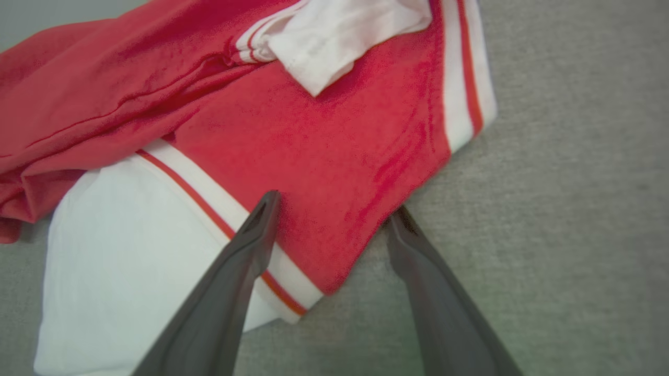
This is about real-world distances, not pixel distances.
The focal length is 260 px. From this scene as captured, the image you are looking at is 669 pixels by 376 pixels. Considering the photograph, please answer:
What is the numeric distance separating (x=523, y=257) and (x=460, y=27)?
0.082 meters

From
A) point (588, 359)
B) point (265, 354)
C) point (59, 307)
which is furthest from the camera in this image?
point (59, 307)

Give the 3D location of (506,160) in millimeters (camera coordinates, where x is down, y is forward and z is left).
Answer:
(-9, 93, -63)

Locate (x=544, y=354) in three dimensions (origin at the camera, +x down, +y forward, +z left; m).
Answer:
(0.050, 0.072, -0.062)

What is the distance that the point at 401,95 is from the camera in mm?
106

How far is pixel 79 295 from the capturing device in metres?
0.121

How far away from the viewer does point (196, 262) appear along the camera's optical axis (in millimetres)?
109

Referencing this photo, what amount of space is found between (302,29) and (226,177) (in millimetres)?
74

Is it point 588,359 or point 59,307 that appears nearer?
point 588,359

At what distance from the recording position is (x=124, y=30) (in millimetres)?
138

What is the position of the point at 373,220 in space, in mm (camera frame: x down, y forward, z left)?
(13, 94, -15)

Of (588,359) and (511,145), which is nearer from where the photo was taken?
(588,359)

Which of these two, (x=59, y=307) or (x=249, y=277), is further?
(x=59, y=307)

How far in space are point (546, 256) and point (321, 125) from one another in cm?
9.6

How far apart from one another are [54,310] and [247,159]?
0.127 m

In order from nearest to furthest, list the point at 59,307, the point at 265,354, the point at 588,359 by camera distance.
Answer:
the point at 588,359 → the point at 265,354 → the point at 59,307

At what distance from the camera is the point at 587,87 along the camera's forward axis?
0.094 metres

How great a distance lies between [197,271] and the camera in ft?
0.352

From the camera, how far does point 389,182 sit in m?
0.096

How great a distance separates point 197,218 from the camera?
0.115 metres

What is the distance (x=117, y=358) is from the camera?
0.106 meters

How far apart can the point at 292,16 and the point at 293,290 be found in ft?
0.397
